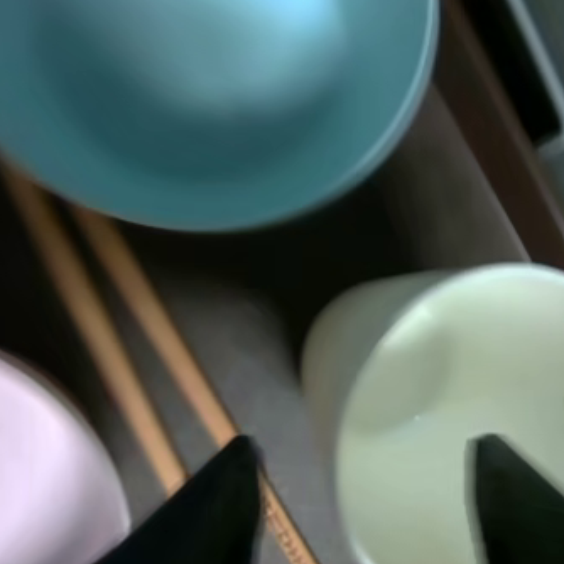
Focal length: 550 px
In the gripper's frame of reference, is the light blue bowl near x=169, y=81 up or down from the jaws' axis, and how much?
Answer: Shift 5.0 cm up.
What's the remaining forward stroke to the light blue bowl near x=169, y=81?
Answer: 10.6 cm in the pointing direction.
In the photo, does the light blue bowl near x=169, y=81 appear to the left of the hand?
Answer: yes
